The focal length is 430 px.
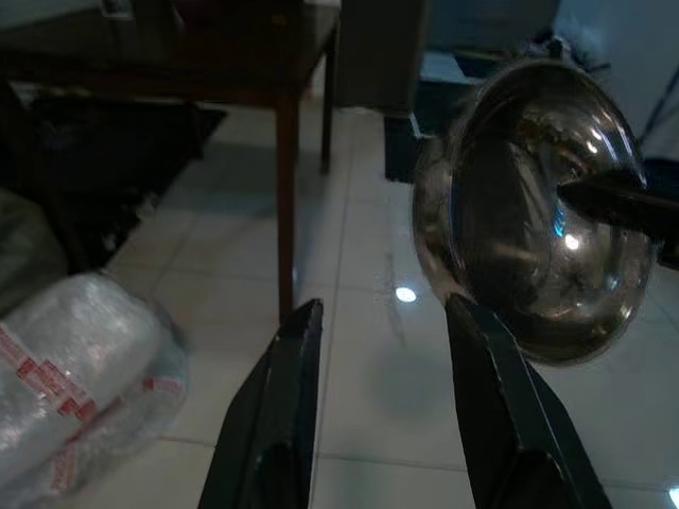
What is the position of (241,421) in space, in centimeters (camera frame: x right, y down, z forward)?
(-1.7, 2.8, 7.1)

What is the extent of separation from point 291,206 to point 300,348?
0.86m

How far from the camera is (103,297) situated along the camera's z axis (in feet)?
2.69

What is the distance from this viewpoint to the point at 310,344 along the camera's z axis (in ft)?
0.30

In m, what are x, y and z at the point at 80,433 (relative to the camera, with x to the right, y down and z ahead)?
(-0.477, 0.325, 0.780)

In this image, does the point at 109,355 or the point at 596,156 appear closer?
the point at 596,156

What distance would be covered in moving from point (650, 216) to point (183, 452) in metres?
0.89

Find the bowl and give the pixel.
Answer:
(537, 207)

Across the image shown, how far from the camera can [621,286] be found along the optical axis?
0.27m

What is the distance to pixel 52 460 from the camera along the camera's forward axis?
74.3 cm

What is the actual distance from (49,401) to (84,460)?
143mm

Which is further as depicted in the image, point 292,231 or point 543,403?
point 292,231

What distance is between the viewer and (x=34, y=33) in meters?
0.88

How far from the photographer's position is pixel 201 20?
3.343ft

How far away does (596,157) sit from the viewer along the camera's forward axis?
0.912 feet

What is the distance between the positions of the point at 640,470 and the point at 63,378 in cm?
112.8

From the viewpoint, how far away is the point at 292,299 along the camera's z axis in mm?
1073

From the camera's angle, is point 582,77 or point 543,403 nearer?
point 543,403
